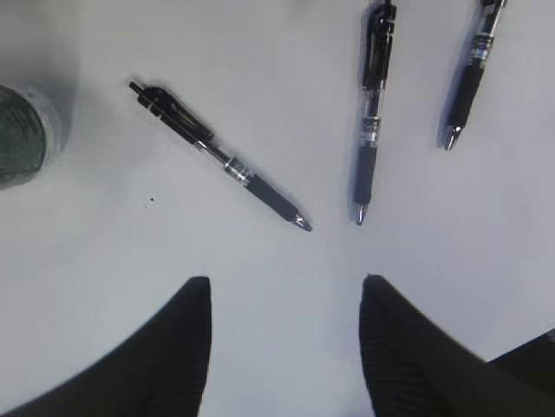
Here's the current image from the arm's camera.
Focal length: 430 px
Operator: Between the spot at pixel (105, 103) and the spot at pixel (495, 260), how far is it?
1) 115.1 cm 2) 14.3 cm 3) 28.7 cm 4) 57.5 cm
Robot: 3) 28.7 cm
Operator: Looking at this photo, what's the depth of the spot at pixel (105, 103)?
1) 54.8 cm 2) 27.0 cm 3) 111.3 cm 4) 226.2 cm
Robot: 2) 27.0 cm
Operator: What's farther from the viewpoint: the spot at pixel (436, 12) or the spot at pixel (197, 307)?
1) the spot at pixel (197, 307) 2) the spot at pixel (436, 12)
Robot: 2) the spot at pixel (436, 12)
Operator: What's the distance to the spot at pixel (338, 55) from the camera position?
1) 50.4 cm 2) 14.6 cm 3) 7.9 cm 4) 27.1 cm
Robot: 4) 27.1 cm
